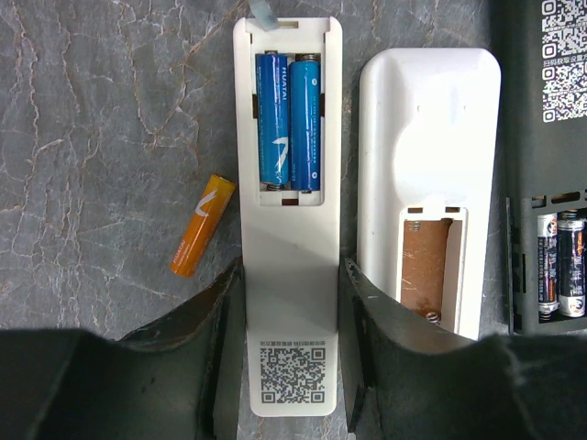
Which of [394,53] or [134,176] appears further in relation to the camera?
[134,176]

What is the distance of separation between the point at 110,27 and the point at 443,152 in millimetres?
130

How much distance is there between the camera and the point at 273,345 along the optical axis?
0.14 m

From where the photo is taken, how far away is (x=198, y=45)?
5.31 inches

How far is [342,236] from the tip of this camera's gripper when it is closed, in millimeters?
24

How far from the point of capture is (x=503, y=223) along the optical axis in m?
0.15

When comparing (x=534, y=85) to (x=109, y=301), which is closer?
(x=534, y=85)

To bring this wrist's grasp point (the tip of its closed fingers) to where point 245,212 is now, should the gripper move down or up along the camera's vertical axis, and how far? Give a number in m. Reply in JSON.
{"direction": "up", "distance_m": 0.023}

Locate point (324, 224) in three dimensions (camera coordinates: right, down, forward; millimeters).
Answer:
(9, 1, 129)

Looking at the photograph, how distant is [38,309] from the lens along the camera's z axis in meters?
0.15

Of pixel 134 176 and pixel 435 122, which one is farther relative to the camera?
pixel 134 176

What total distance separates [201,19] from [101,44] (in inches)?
1.54

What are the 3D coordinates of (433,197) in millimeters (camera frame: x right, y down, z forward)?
(47, -8, 126)

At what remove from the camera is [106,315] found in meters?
0.15

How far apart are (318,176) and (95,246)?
9.8 cm

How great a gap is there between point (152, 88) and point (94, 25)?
3.0cm

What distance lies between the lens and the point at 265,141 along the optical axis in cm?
12.2

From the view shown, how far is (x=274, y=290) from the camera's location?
0.13 m

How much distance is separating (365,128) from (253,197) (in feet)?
0.15

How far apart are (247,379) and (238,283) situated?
67 millimetres

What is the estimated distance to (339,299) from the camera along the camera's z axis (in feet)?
0.42

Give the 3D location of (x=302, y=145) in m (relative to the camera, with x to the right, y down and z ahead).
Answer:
(0.001, -0.025, 0.121)

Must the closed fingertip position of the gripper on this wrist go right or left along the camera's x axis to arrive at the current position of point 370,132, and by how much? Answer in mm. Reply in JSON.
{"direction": "right", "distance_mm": 27}

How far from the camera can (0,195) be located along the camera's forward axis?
0.14 m

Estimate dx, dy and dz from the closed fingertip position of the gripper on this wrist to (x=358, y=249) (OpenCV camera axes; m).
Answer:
(0.025, -0.008, -0.009)
